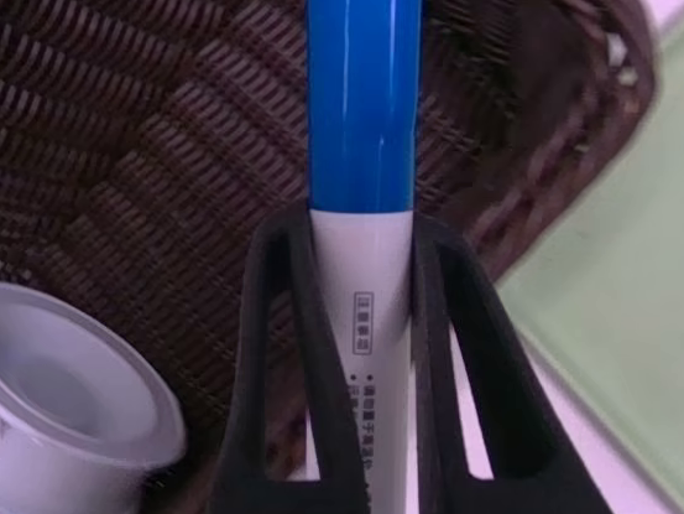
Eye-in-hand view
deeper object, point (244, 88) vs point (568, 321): Point (244, 88).
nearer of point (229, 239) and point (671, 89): Point (671, 89).
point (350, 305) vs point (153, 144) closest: Point (350, 305).
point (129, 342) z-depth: 36.3 centimetres.
